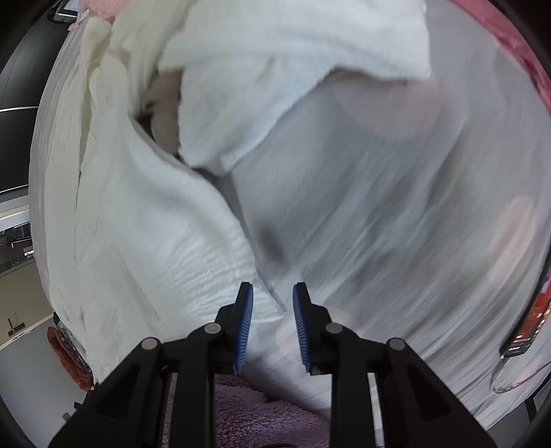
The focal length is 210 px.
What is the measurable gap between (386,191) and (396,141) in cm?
3.6

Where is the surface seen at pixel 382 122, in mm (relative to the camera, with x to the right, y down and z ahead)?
(72, -71, 114)

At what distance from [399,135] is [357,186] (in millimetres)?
48

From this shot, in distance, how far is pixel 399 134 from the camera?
4.46 inches

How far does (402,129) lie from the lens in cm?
11.1

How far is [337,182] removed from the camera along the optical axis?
0.426ft

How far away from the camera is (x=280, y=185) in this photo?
13.7 centimetres

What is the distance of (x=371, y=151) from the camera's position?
0.397 feet

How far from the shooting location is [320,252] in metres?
0.142

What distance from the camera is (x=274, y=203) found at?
0.461 feet

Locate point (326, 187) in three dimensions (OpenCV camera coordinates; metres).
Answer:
(0.034, -0.028, 0.132)

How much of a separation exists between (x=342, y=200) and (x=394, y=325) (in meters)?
0.110

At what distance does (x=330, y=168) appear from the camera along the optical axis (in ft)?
0.422

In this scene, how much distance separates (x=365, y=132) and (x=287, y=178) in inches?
2.40
